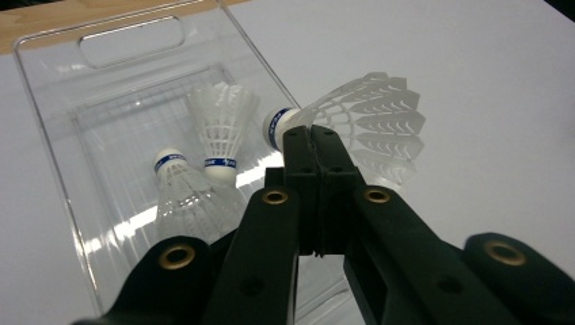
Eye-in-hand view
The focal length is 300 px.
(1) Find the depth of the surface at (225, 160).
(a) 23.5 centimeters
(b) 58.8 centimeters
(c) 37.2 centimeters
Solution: a
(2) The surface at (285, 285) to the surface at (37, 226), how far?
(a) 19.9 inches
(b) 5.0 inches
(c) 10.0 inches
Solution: c
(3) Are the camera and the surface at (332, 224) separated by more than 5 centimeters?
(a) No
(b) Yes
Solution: b
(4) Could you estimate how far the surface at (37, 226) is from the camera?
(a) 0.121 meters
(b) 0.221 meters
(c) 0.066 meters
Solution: b
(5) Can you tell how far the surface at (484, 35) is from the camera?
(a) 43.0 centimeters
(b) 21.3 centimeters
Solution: a
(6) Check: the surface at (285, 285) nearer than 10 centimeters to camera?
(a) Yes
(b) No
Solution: a
